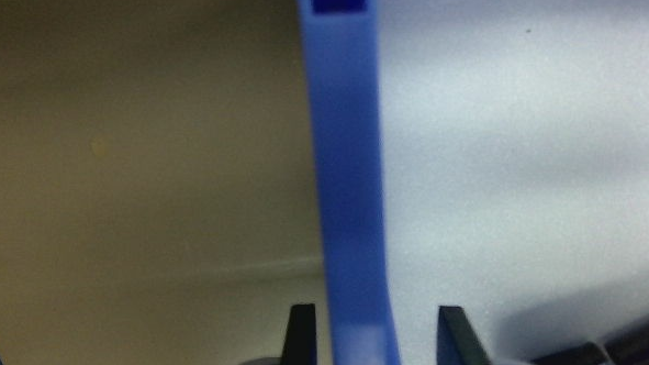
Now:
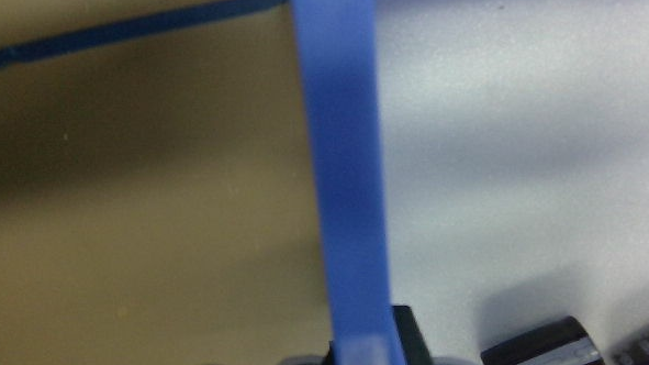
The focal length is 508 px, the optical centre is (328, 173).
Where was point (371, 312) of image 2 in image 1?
moved
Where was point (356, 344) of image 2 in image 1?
moved
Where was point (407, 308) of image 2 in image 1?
on the gripper
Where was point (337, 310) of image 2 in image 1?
on the gripper
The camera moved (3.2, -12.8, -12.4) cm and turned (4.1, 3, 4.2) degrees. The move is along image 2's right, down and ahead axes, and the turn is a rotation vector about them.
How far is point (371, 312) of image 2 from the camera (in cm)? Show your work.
Same point in image 1: it moved, so can't triangulate
Depth ≈ 10.8 cm
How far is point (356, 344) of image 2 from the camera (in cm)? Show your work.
Same point in image 1: it moved, so can't triangulate
Depth ≈ 10.8 cm
